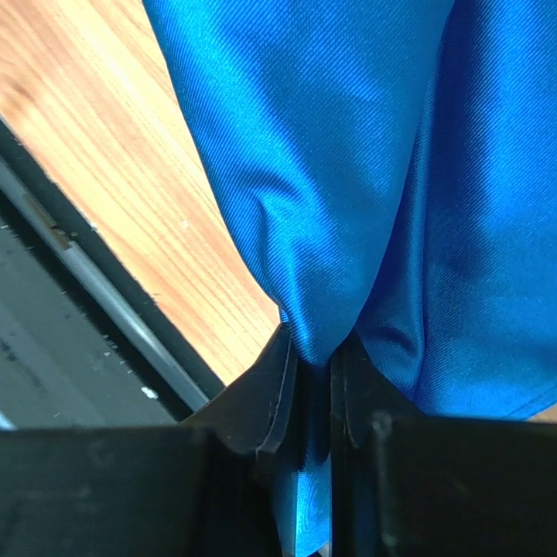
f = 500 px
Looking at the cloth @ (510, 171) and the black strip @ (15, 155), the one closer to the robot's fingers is the cloth.
